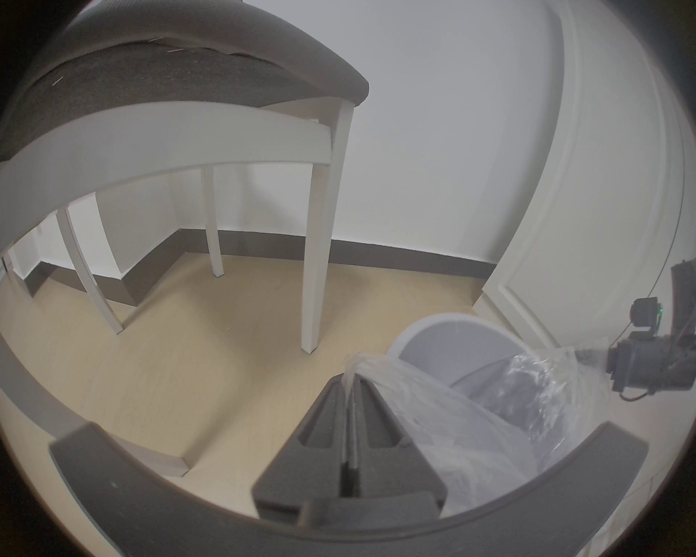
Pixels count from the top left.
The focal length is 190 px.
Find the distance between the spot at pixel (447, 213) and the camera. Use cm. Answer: approx. 60.6 centimetres
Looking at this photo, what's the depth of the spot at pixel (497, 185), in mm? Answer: approx. 548 millimetres
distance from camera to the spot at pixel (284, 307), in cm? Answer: approx. 46.6 centimetres
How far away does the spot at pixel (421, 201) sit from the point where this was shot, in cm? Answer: approx. 57.3 centimetres
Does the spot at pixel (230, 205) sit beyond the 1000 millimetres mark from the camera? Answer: nope
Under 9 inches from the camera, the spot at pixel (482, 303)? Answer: nope
